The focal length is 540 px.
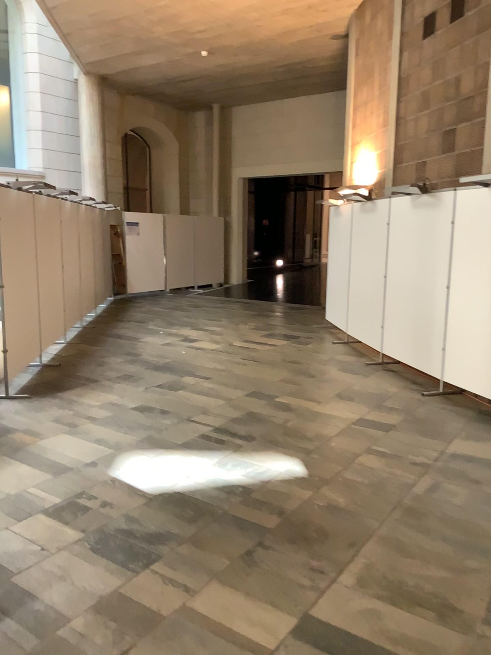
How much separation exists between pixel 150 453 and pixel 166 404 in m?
1.00

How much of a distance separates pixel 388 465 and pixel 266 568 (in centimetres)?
143

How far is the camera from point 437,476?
3.54 m

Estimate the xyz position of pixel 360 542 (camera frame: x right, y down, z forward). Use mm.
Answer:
(593, 1135, 2781)

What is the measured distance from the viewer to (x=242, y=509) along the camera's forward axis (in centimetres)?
312

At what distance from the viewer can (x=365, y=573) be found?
253 centimetres

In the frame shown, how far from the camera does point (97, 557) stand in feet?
8.59

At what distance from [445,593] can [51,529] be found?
196 cm

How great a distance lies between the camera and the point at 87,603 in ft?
7.54

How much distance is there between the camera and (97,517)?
2.99 m

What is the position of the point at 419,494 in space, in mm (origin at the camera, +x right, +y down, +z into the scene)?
(1061, 1052, 3301)

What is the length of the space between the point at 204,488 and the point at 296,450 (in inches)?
33.4

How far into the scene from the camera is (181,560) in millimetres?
2609

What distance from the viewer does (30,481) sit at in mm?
3406

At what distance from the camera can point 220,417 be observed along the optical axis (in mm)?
4559

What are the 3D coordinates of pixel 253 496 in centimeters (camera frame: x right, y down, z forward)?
(5, 106, 327)
